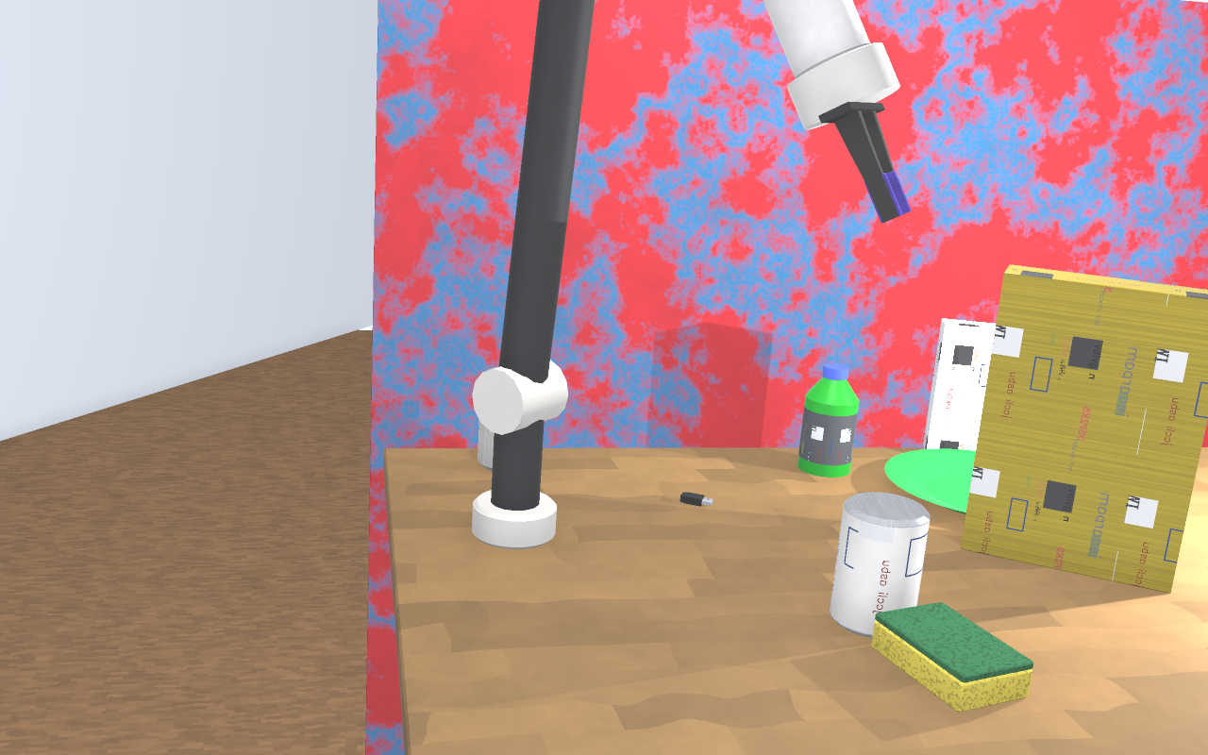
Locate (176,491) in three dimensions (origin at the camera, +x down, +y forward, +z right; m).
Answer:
(0.340, 3.622, -1.279)

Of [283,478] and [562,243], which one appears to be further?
[283,478]

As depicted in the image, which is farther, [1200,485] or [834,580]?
[1200,485]

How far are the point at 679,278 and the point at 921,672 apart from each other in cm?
84.5

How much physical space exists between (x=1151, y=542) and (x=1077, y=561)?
7.2 centimetres

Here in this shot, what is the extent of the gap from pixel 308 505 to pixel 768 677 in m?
2.81

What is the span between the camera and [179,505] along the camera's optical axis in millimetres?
3520

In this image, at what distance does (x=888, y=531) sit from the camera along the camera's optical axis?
1.02m

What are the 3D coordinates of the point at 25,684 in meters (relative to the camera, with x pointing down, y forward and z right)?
(0.645, 2.545, -1.214)

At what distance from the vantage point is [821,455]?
1434mm

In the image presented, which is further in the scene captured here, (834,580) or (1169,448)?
(1169,448)

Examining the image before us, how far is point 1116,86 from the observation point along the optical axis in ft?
5.79

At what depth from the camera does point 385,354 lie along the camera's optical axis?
1.66 m

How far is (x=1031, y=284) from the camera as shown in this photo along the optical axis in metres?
1.17

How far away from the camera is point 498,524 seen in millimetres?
1167

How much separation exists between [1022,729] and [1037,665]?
11.4 cm

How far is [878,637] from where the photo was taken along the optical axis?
102.0 cm
